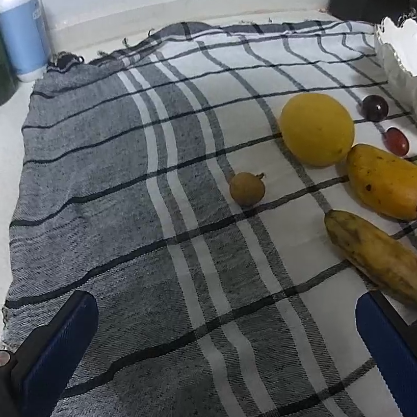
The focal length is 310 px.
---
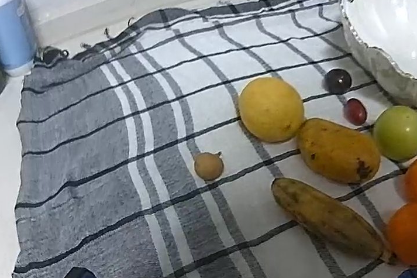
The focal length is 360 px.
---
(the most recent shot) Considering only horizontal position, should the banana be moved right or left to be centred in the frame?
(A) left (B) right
(A)

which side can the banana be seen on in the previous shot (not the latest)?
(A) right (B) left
(A)

